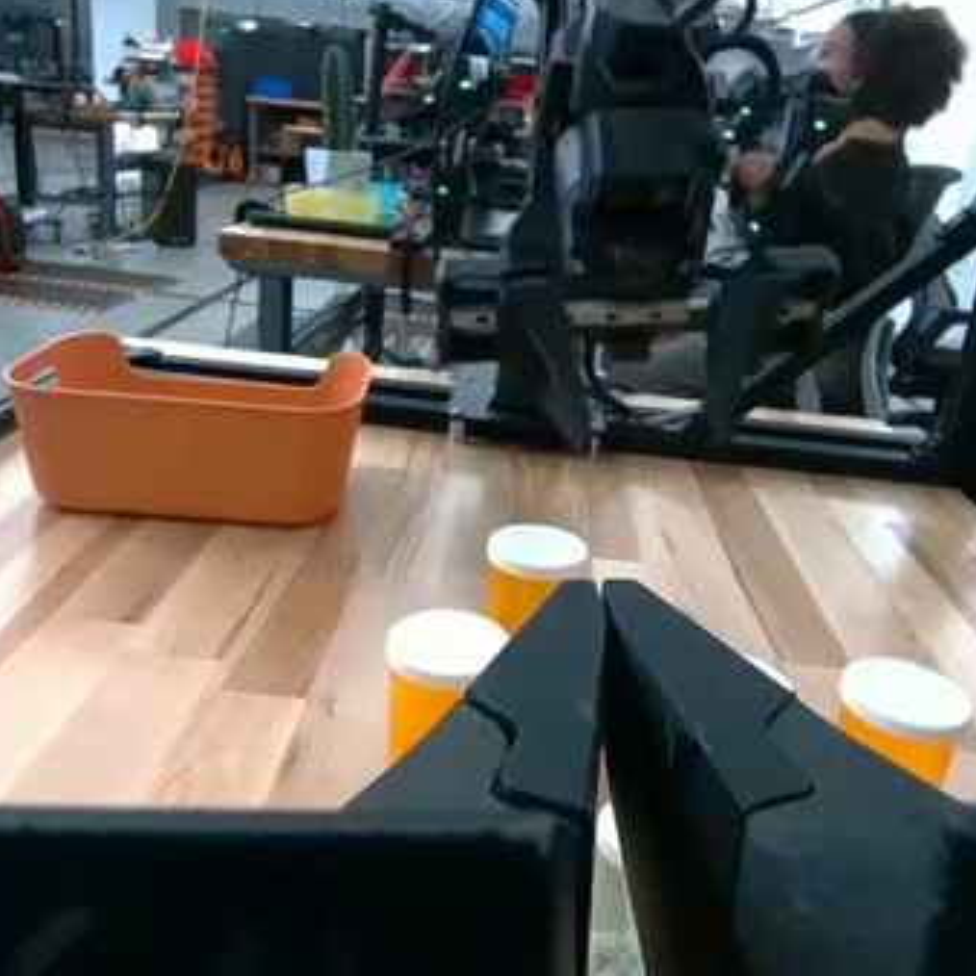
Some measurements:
From the hand's current position, the white cap at [905, 700] is to the right.
The TCP, moving up or down in the tool frame to center on the white cap at [905, 700], needs to go 13.6 centimetres down.
Only counting the approach direction, the white cap at [905, 700] is forward of the fingertip plane by 18.6 centimetres.
